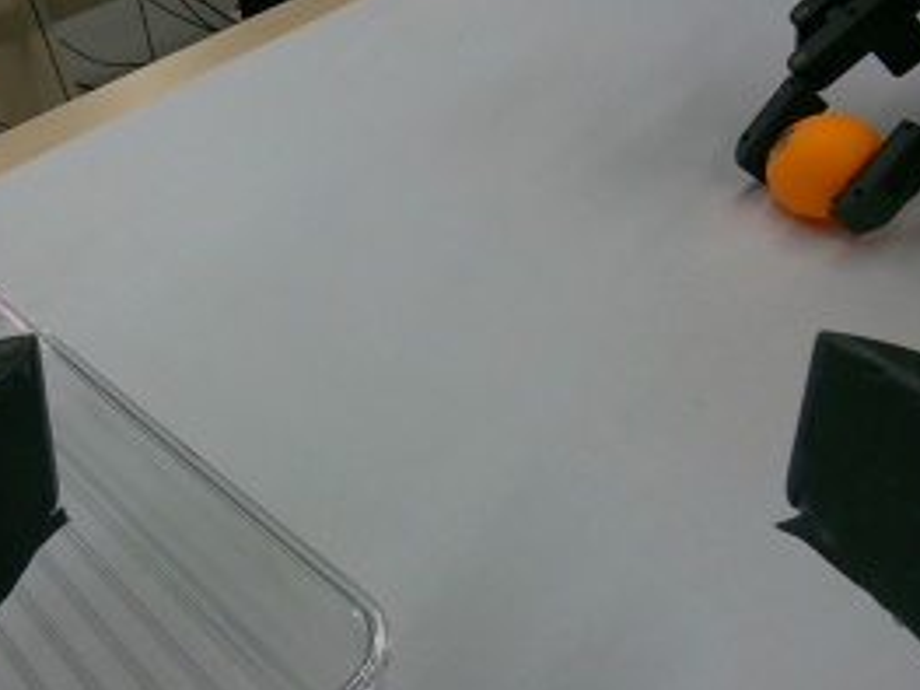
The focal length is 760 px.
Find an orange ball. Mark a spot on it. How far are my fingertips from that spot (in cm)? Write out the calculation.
Where the fingertips would meet: pixel (425, 355), depth ~ 11.4 cm
Orange ball: pixel (827, 145), depth ~ 29.0 cm
Forward = object depth - fingertip depth = 29.0 - 11.4 = 17.6 cm
Right of the fingertips ~ 17.0 cm
Down from the fingertips ~ -6.9 cm
Distance = sqrt(forward**2 + right**2 + down**2) = sqrt(17.6**2 + 17.0**2 + (-6.9)**2) = 25.4 cm
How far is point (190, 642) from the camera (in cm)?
20.0
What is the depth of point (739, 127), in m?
0.385
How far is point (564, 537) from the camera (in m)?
0.215
